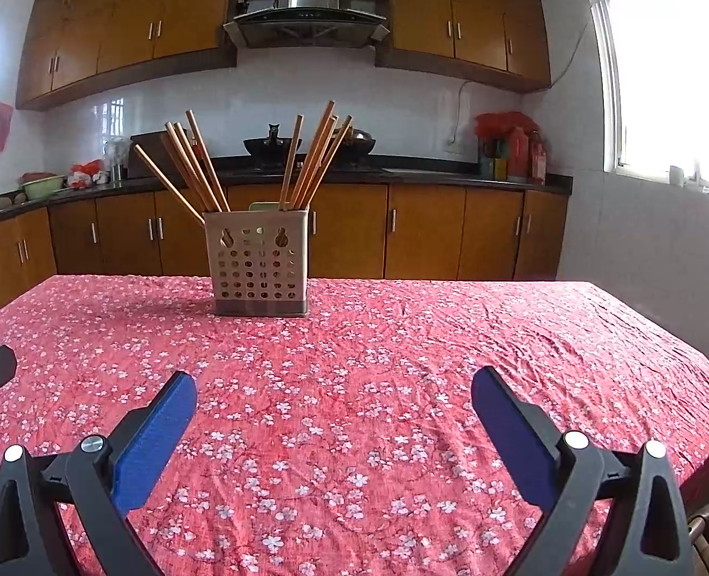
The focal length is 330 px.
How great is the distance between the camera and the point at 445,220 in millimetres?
1620

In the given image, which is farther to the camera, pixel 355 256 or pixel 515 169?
pixel 515 169

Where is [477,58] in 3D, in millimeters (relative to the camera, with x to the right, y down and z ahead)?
(746, -1326, 1500)

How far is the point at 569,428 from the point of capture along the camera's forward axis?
0.24 m

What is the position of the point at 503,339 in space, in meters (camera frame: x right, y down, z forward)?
(0.197, 0.069, 0.402)

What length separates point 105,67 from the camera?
117.0 cm

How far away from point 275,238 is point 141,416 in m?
0.34

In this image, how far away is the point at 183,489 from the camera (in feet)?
0.58

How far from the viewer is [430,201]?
1573mm

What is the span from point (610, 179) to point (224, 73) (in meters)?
2.36

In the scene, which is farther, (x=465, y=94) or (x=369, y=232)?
(x=465, y=94)

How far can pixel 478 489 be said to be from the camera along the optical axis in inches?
7.69

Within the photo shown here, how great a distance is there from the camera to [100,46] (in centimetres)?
110.0

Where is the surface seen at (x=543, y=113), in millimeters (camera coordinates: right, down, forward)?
(1317, -1174, 1772)

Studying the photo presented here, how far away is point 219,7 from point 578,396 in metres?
2.08

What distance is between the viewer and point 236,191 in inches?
55.74

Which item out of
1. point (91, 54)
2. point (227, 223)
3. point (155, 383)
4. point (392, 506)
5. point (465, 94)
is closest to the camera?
point (392, 506)

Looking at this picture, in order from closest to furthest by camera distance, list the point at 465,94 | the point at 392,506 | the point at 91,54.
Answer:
the point at 392,506 → the point at 91,54 → the point at 465,94

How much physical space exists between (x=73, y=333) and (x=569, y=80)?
2.46 meters

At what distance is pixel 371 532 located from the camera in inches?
6.56

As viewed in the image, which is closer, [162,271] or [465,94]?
[162,271]

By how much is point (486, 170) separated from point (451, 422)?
80.48 inches

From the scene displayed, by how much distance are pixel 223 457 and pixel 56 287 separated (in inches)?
21.89
